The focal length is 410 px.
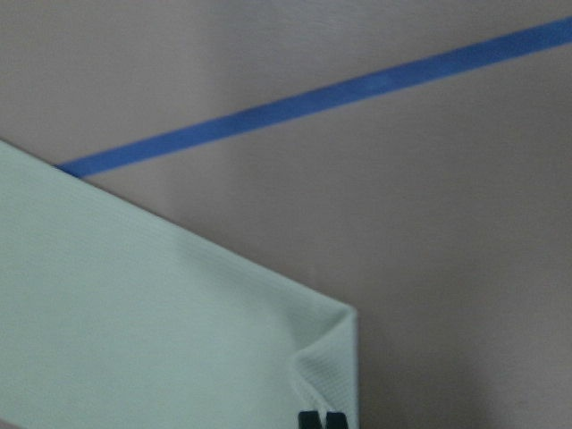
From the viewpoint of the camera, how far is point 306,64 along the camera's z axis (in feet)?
0.623

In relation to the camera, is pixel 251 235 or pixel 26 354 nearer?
pixel 251 235

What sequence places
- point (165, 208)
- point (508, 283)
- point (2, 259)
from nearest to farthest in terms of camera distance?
point (508, 283), point (165, 208), point (2, 259)

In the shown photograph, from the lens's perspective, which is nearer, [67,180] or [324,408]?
[324,408]

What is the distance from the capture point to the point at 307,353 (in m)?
0.195

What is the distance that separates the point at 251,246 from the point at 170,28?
0.113 m

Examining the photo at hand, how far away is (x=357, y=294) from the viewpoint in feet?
0.643

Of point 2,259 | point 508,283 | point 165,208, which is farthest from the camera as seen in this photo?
point 2,259

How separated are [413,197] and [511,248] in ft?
0.155

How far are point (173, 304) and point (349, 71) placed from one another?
14.4cm

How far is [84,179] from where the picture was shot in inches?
8.59

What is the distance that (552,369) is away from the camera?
0.599 feet

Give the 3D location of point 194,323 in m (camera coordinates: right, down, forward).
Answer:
(-0.048, 0.057, 0.212)

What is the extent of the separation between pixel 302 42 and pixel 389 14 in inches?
1.56

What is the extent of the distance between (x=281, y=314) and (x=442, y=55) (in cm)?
13.8

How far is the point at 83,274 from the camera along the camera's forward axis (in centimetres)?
22.2

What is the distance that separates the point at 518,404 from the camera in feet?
0.614

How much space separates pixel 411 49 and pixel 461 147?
0.048 m

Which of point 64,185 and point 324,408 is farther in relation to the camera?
point 64,185

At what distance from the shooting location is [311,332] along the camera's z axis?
0.651 feet

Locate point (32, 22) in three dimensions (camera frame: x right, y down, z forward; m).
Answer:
(-0.133, -0.100, 0.215)

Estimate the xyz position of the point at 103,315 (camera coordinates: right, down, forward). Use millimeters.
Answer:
(-99, 55, 222)

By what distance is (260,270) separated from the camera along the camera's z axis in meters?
0.202
